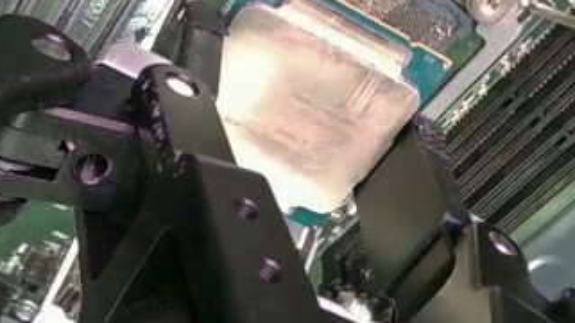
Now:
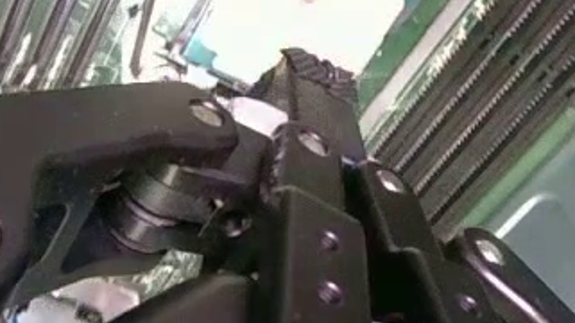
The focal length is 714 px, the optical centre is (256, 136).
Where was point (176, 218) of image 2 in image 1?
moved
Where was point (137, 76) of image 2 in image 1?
hidden
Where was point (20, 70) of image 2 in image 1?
hidden
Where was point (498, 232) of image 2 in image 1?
hidden
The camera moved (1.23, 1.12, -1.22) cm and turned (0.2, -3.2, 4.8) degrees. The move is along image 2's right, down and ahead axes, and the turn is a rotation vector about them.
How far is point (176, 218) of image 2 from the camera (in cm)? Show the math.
In image 1: it moved, so can't triangulate
Depth by eye ≈ 10.9 cm
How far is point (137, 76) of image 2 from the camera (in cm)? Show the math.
In image 1: hidden, so can't triangulate
Depth by eye ≈ 20.2 cm
